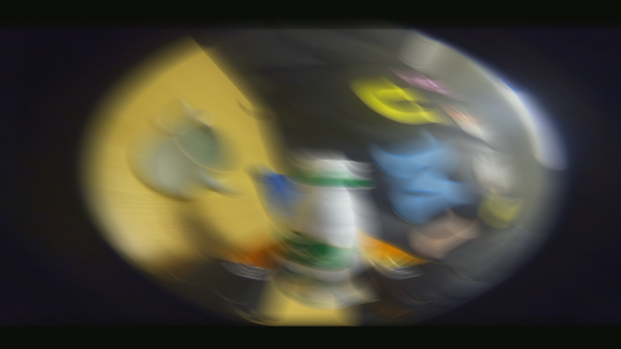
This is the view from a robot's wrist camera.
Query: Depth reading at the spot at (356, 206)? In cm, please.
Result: As far as I can tell, the spot at (356, 206) is 9.0 cm from the camera.
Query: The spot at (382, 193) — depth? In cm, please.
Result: Relative to the camera, the spot at (382, 193) sits at a depth of 51.6 cm.
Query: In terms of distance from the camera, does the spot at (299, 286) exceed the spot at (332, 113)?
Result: no
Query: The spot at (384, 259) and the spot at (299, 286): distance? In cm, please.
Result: Going straight from the spot at (384, 259) to the spot at (299, 286) covers 7.0 cm.
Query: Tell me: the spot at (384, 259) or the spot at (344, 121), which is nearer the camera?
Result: Of the spot at (384, 259) and the spot at (344, 121), the lower depth value goes to the spot at (384, 259).
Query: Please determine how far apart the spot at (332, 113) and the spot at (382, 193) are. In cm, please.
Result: The real-world distance between the spot at (332, 113) and the spot at (382, 193) is approximately 43.5 cm.
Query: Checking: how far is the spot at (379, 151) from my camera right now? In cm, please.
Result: The range from the camera to the spot at (379, 151) is 52.3 cm.
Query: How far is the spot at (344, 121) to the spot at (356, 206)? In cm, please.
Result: Measured point to point, the spot at (344, 121) and the spot at (356, 206) are 56.9 cm apart.
